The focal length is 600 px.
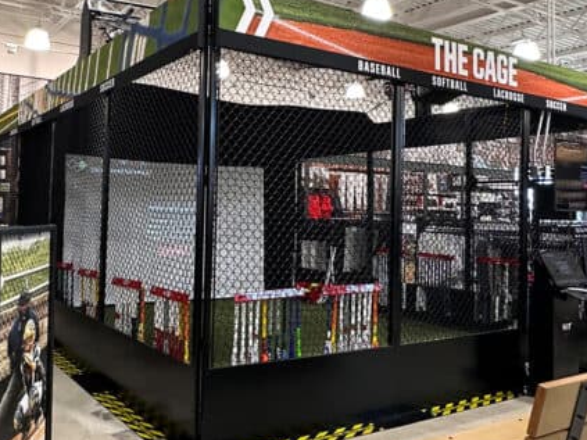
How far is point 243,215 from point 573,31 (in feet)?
27.3

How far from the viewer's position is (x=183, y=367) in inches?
139

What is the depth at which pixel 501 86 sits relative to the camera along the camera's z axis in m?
5.02

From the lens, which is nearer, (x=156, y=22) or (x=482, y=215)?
(x=156, y=22)

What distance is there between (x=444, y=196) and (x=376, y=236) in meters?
0.90

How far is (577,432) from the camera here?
2.51m

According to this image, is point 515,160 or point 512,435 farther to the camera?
point 515,160

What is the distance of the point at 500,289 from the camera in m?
5.92

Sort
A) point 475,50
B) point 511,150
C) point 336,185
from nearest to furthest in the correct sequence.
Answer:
point 475,50, point 511,150, point 336,185

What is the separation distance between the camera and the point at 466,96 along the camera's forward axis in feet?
17.9

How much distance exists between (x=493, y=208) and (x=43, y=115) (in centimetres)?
440

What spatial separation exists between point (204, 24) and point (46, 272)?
1738 millimetres

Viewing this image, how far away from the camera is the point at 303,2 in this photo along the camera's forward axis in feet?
12.4

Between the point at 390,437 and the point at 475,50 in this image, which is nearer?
the point at 390,437

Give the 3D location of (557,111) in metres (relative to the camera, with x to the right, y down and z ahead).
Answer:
(2.18, -0.90, 5.68)

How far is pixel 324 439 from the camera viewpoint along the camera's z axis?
12.4ft

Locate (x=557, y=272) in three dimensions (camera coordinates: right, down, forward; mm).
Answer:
(2018, 436, 5159)

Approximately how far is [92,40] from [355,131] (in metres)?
3.12

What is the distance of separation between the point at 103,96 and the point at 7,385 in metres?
3.18

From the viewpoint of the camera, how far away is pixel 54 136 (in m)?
5.89

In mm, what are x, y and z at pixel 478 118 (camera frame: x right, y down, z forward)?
(1577, -883, 5788)

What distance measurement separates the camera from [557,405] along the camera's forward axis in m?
2.36

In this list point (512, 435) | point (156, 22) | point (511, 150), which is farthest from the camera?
point (511, 150)
